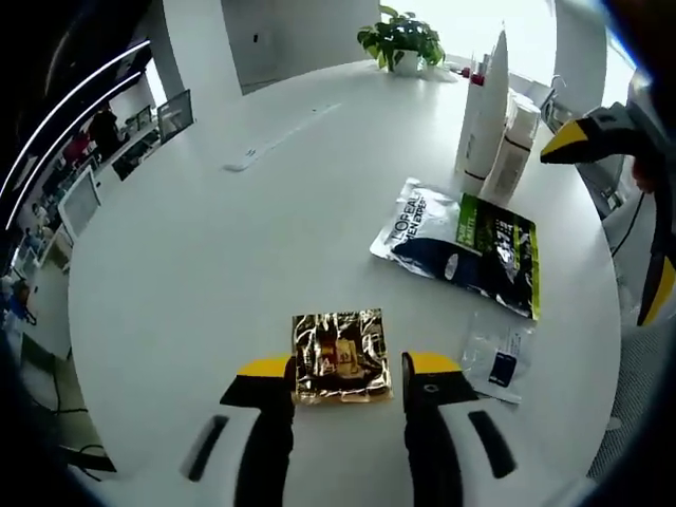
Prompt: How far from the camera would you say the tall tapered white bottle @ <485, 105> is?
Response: From the look of it, the tall tapered white bottle @ <485, 105> is 4.9 in from the camera.

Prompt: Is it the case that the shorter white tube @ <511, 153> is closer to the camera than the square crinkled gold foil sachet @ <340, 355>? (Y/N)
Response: N

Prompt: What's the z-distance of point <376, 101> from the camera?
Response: From the viewpoint of this photo, point <376, 101> is 16.7 in away.

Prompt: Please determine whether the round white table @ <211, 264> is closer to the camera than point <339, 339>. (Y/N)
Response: N

